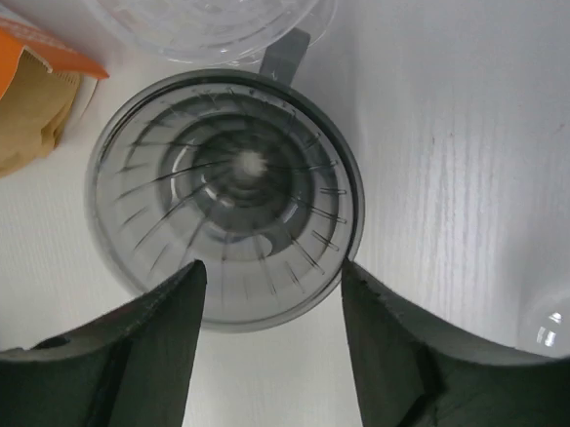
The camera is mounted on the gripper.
Is pixel (386, 413) more distant from the camera than 4 cm? Return JSON. -> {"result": true}
I'd like the distance from the camera to the filters at (10, 125). [centimeters] Return JSON. -> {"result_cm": 22.5}
Say the depth of pixel (534, 369). [centimeters] Return JSON. -> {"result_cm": 4.1}
i need the depth for pixel (406, 54)
[centimeters] Return JSON. -> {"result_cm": 19.0}
How far apart are pixel (74, 117) and the filters at (10, 125) in real space, point to point, in centimeters? Return JSON. -> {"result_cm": 3.6}
Can you tell if pixel (74, 117) is more than 18 cm away from the camera? Return JSON. -> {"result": true}
Pixel (409, 312) or pixel (507, 213), which one's closer? Return JSON. -> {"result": "pixel (409, 312)"}
In this picture, how far from the camera is pixel (342, 117), in centimeters? Return JSON. -> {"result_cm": 20.5}
